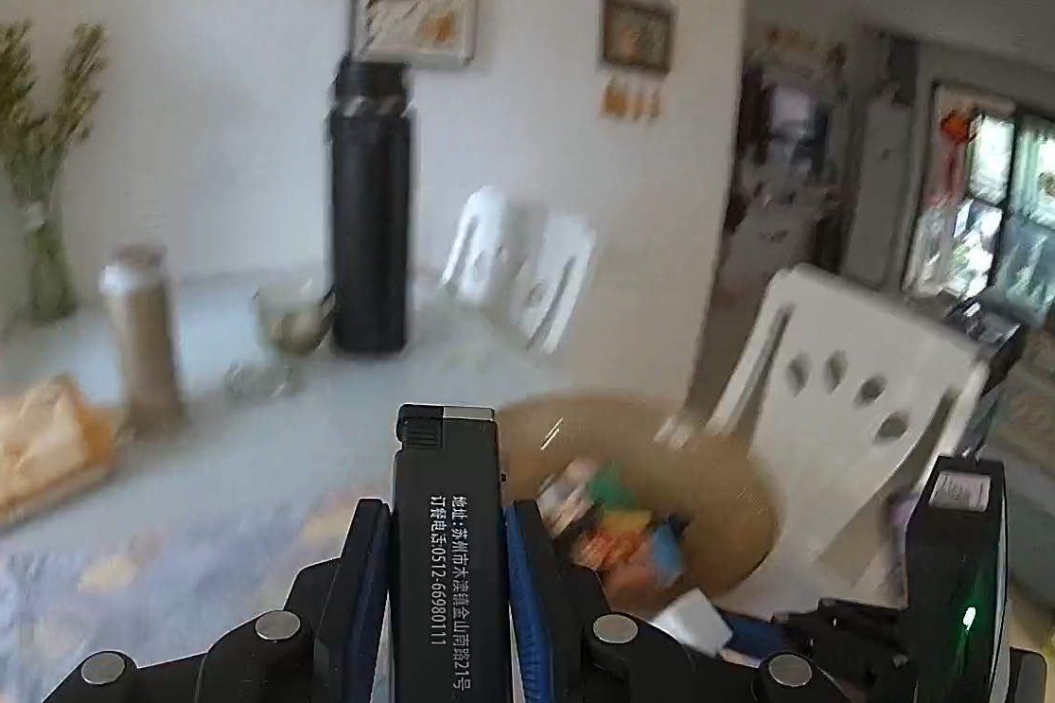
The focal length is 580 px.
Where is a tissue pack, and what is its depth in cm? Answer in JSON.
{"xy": [15, 452], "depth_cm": 41.9}
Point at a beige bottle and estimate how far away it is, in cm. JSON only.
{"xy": [146, 342], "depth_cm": 53.2}
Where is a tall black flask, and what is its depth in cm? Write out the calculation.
Pixel: (369, 207)
Edges: (328, 206), (411, 206)
Apparent span = 411 − 328 = 83 px
True span ≈ 10.3 cm
Distance = focal length × true span ÷ apparent span = 580 × 10.3 ÷ 83 = 72.0 cm
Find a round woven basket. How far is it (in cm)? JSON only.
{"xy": [723, 463], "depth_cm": 47.6}
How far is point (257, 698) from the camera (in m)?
0.06
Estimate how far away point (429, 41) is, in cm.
103.9
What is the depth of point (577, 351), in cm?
162.4
